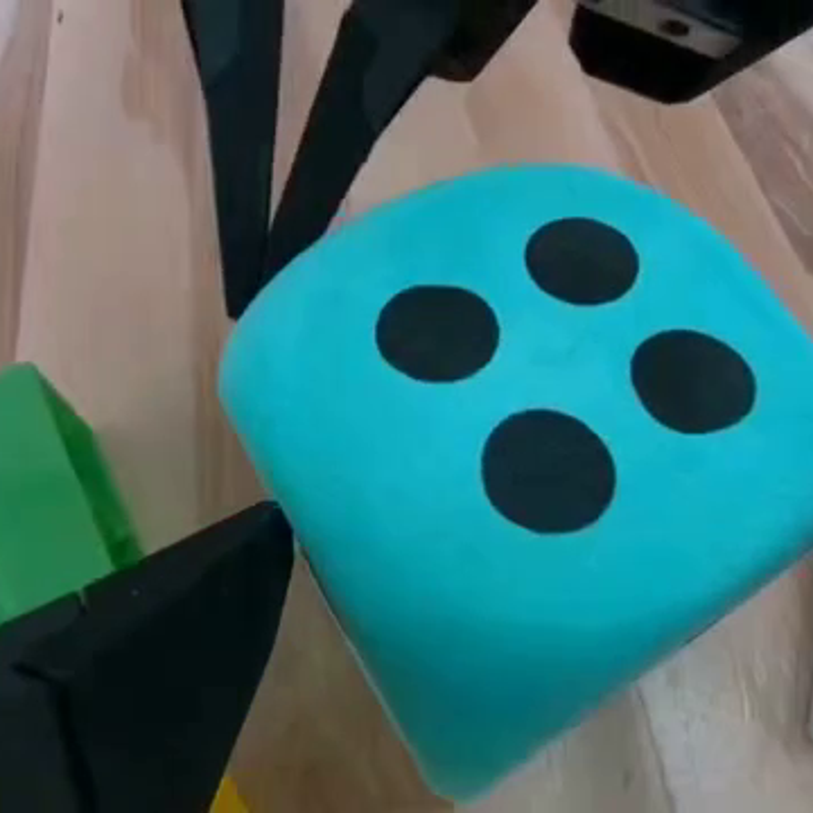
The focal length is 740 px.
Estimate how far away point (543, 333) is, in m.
0.102
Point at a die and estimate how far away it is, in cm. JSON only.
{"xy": [531, 396], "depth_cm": 9.6}
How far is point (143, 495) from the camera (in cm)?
17.1
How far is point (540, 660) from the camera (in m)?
0.083
